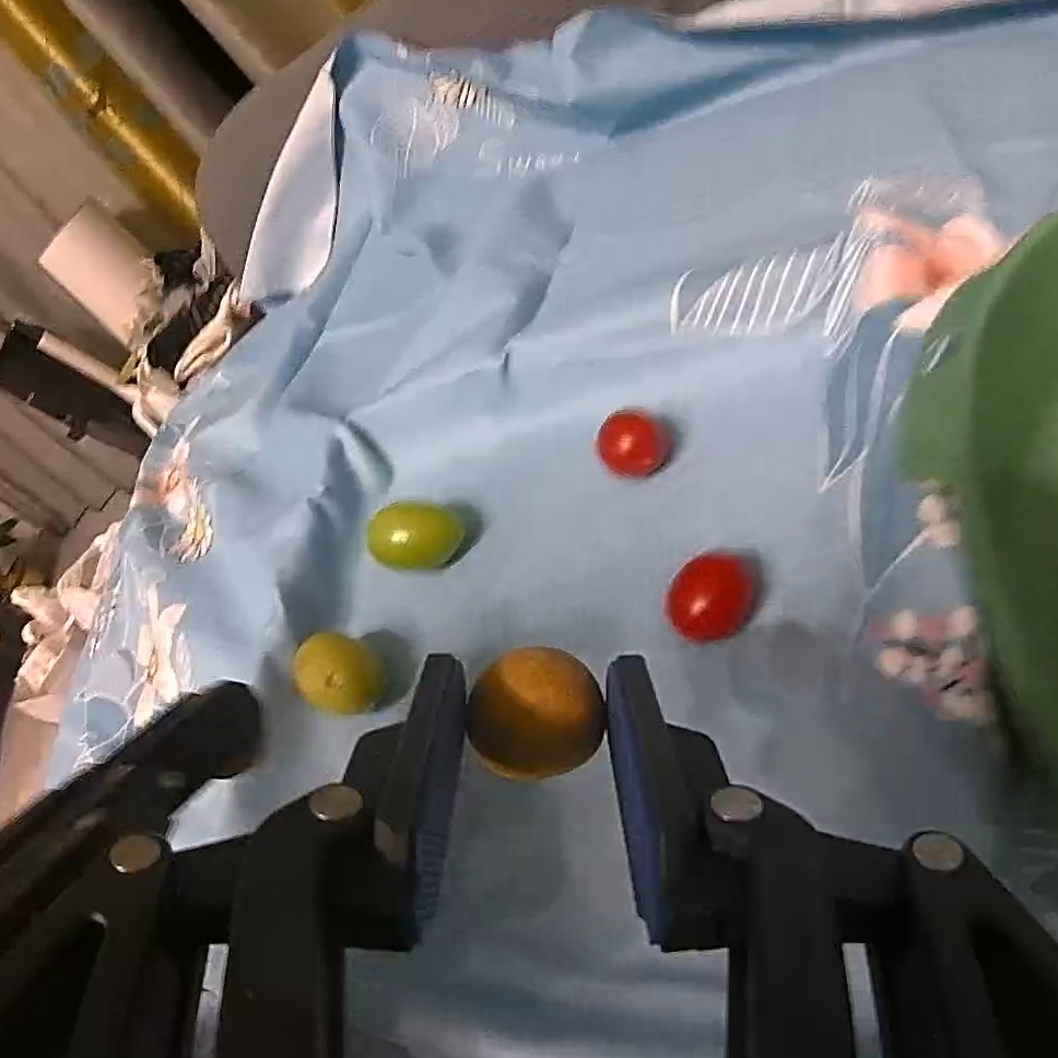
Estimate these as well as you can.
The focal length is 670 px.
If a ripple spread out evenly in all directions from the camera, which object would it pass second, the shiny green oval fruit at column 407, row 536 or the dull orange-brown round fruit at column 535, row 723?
the shiny green oval fruit
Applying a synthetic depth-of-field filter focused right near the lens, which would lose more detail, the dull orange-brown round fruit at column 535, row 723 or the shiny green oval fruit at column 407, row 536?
the shiny green oval fruit
